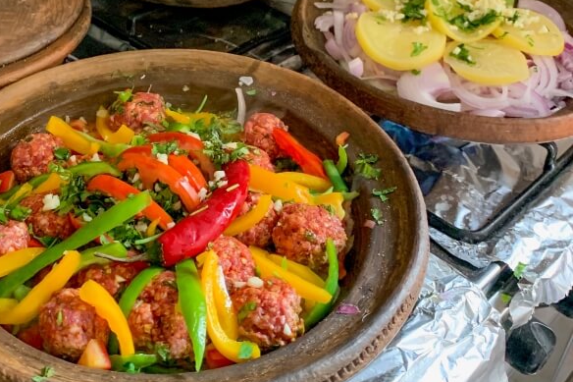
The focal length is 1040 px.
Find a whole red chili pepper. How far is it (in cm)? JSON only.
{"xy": [207, 217], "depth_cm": 56.8}
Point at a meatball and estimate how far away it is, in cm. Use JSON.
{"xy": [160, 320], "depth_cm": 54.1}
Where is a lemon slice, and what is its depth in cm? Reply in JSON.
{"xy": [398, 42], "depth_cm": 71.8}
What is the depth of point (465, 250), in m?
0.665
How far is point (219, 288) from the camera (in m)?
0.549
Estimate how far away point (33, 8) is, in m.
0.685
